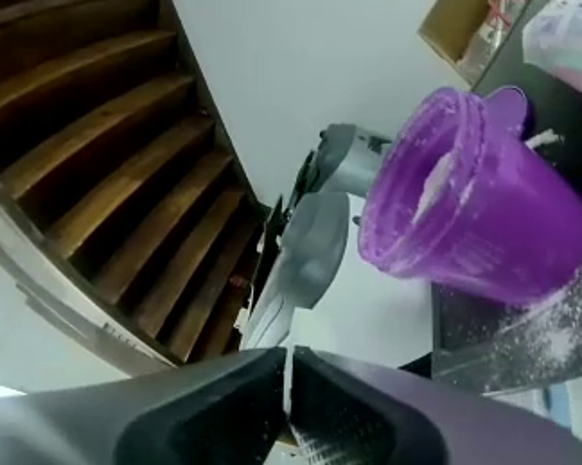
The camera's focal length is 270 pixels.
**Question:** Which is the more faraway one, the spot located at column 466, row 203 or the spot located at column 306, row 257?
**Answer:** The spot located at column 306, row 257.

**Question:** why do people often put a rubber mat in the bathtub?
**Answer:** it helps keep them from slipping when the tub is wet.

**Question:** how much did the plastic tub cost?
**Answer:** can't tell from the photo

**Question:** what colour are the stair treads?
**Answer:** brown

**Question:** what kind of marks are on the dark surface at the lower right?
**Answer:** white powdery specks and smears

